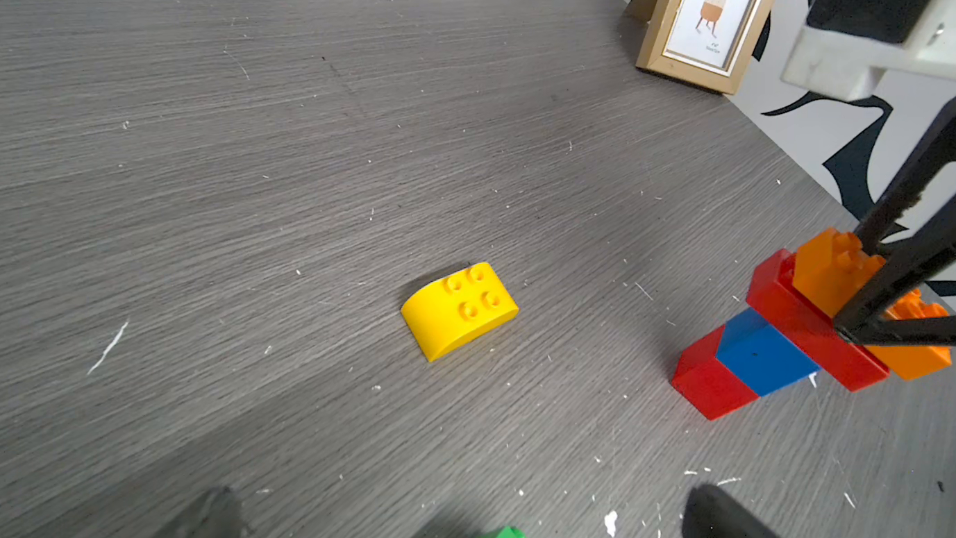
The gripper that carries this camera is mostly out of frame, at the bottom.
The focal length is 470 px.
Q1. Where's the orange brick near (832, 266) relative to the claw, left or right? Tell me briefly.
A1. Hmm, right.

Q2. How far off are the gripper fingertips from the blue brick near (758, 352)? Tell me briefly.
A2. approx 22.5 centimetres

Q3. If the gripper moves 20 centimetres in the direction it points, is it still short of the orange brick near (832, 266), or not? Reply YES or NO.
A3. NO

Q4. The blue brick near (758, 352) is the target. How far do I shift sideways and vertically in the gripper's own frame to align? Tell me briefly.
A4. Move 16.4 centimetres right and 7.0 centimetres down.

